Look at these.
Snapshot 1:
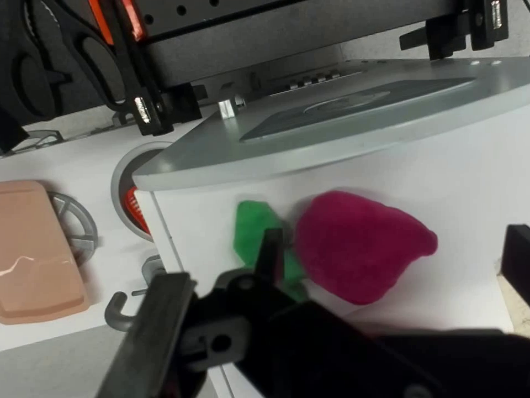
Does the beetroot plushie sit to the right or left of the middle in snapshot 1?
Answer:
Right
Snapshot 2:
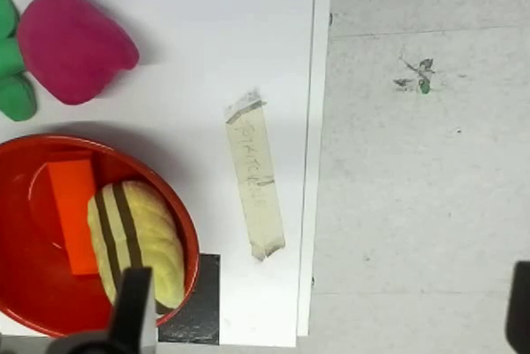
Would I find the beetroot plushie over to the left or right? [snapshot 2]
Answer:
Left
